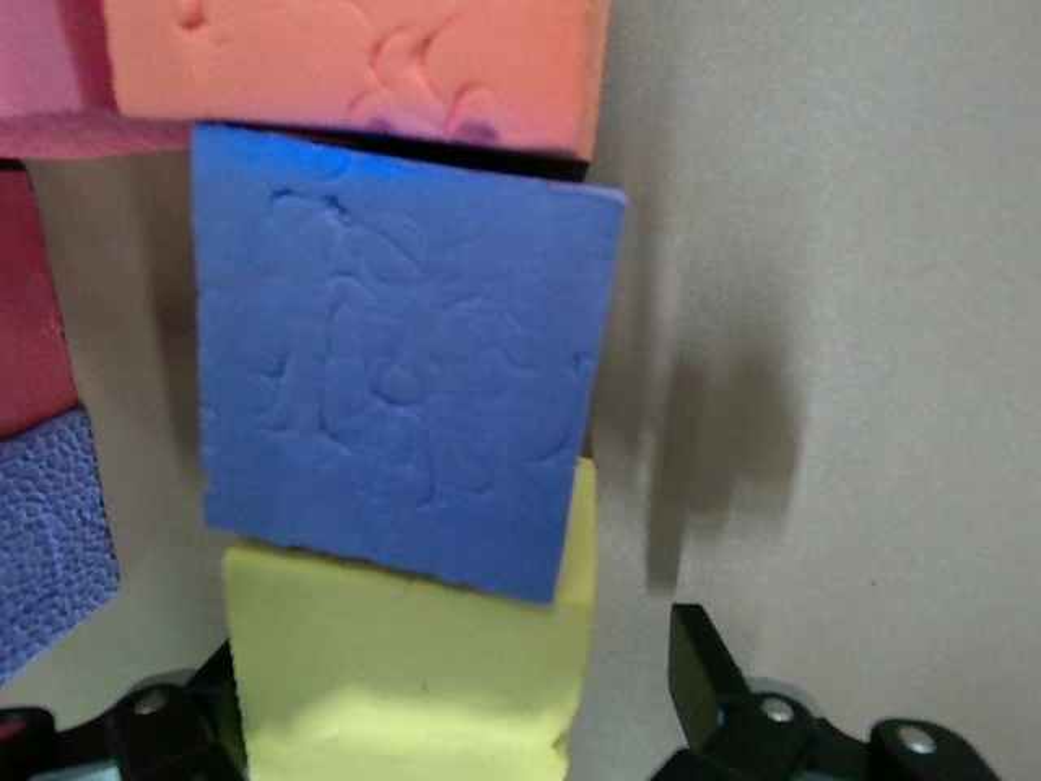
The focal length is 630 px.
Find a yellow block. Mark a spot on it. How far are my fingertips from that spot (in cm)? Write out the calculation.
Where the fingertips would meet: pixel (486, 635), depth ~ 16.4 cm
Yellow block: pixel (409, 674), depth ~ 11.0 cm
Ahead = object depth - fingertip depth = 11.0 - 16.4 = -5.4 cm
Right of the fingertips ~ -1.0 cm
Down from the fingertips ~ -1.4 cm
Straight-line distance = sqrt(ahead**2 + right**2 + down**2) = sqrt((-5.4)**2 + (-1.0)**2 + (-1.4)**2) = 5.7 cm
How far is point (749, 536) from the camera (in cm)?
15.4
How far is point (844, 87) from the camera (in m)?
0.120
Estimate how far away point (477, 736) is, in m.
0.114
